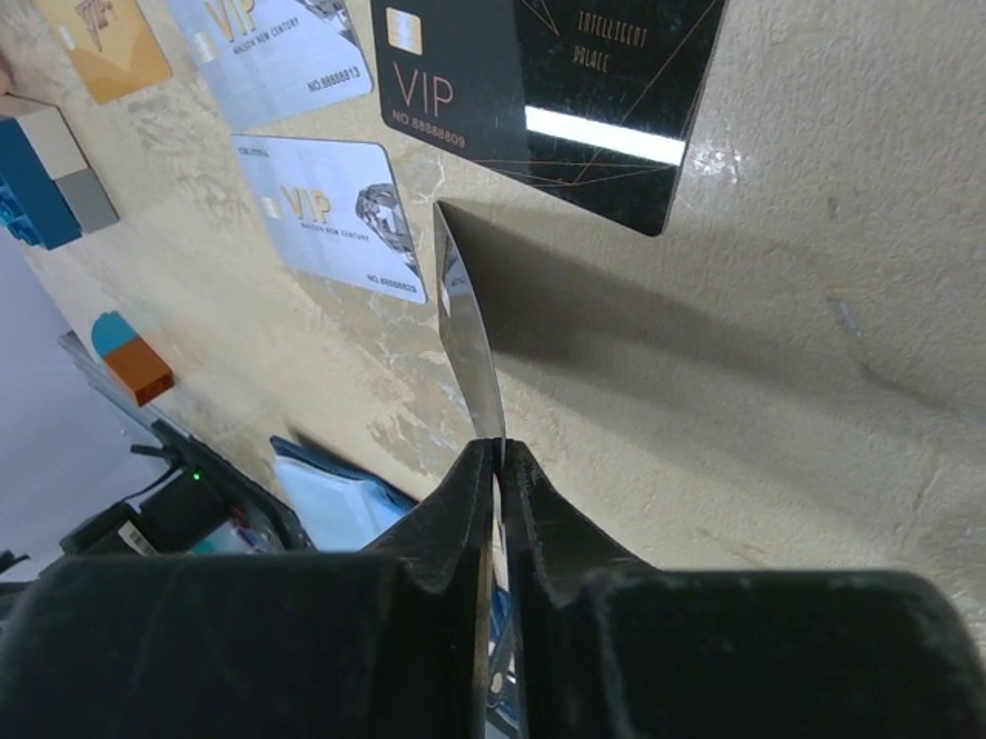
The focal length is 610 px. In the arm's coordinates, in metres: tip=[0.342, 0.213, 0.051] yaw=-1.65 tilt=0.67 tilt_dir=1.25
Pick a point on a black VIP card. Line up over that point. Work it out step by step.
Black VIP card: pixel (566, 96)
Where the gripper would land: (586, 367)
Gap right in the image: about -0.011 m
Gap up in the image: about 0.073 m
Image right, in the arm's axes = (cos(yaw), sin(yaw)) = (cos(-1.65), sin(-1.65)) = (-0.079, -0.997)
Image up, in the arm's axes = (-sin(yaw), cos(yaw)) = (0.997, -0.079)
Move = gap right * image right + gap up * image up = -0.011 * (-0.079, -0.997) + 0.073 * (0.997, -0.079) = (0.074, 0.005) m
Target = tip + move = (0.342, 0.213) + (0.074, 0.005) = (0.416, 0.218) m
Length of the move = sqrt(0.074^2 + 0.005^2) = 0.074 m
Already lined up (within 0.02 m)? 0.074 >= 0.02, so no
